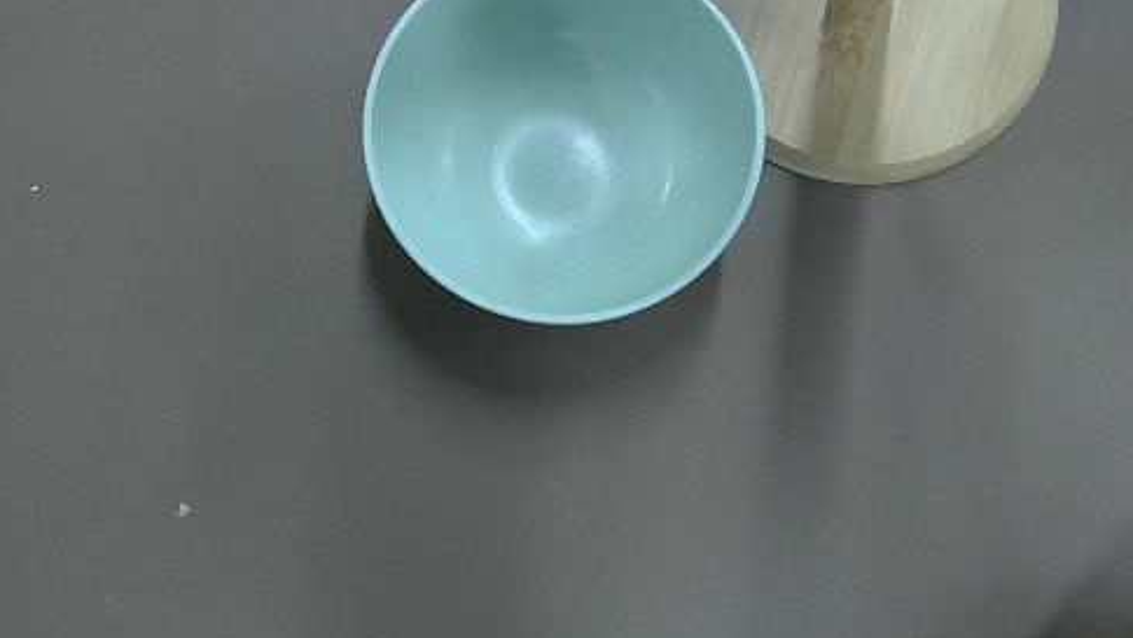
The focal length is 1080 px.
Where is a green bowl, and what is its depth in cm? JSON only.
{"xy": [566, 129], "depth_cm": 41.2}
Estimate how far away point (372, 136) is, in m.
0.364
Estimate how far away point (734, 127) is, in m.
0.370
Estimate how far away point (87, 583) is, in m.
0.396
